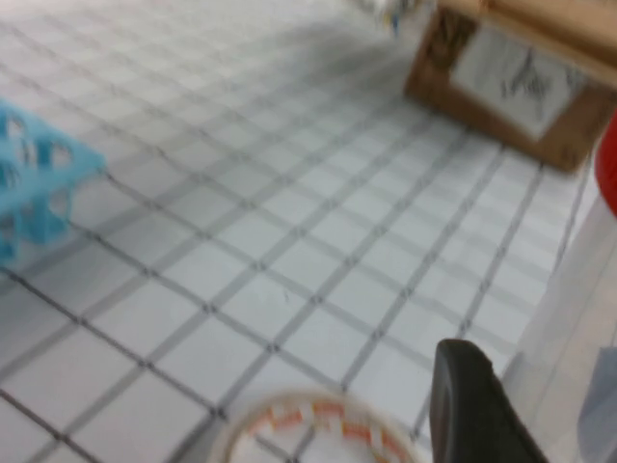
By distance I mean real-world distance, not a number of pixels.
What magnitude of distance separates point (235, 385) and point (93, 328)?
0.234ft

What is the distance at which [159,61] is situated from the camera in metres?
0.51

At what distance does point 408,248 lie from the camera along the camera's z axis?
37.4cm

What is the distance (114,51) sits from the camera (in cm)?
50.3

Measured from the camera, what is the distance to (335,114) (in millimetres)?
509

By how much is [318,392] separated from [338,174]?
0.20 m

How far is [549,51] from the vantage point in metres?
0.45

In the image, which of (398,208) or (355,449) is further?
(398,208)

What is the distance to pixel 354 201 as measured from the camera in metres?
0.40

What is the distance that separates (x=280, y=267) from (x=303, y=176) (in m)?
0.10

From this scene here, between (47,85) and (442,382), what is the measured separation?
422 mm

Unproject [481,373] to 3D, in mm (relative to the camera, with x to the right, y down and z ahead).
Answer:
(28, 22, 97)

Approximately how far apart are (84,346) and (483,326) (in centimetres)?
21.4

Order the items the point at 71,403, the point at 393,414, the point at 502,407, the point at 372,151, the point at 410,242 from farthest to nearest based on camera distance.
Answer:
the point at 372,151 → the point at 410,242 → the point at 393,414 → the point at 71,403 → the point at 502,407

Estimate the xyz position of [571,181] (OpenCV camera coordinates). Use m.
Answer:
(0.233, -0.050, 0.529)

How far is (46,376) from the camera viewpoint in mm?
247

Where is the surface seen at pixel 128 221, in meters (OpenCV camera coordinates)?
(-0.104, -0.009, 0.338)

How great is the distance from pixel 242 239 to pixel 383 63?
1.268ft

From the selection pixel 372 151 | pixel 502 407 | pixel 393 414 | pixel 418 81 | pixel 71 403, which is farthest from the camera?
pixel 418 81

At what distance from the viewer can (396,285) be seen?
347mm

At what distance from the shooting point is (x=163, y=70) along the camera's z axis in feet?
1.62

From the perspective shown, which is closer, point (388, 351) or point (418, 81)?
point (388, 351)

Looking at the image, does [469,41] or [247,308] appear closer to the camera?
[247,308]
